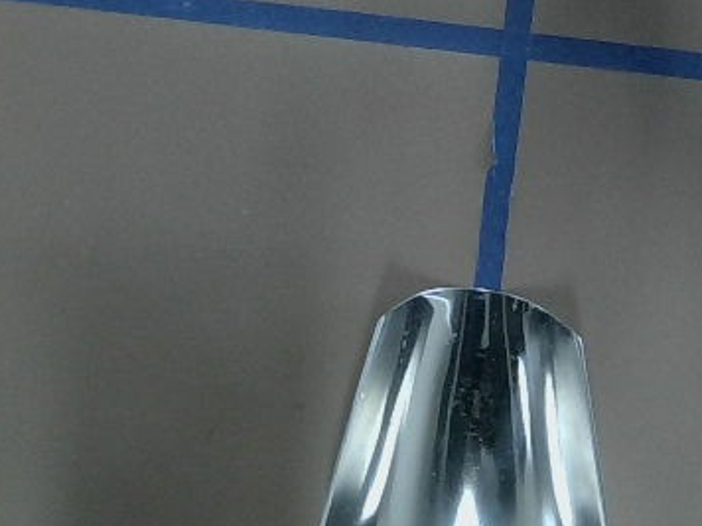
**What's the camera's distance to the point at (622, 467)?
(A) 612 millimetres (B) 326 millimetres**
(B)

**For this image, determine the depth of the point at (300, 511).
(A) 334 millimetres (B) 730 millimetres**
(A)

**From the camera, how far is the point at (338, 188)?
(A) 512 millimetres (B) 333 millimetres (C) 786 millimetres**
(B)

**Using depth, how far is the point at (622, 467) from the point at (338, 188)?
(A) 146 millimetres (B) 69 millimetres**
(A)

**distance camera the point at (371, 393)
(A) 202 millimetres (B) 314 millimetres**
(B)

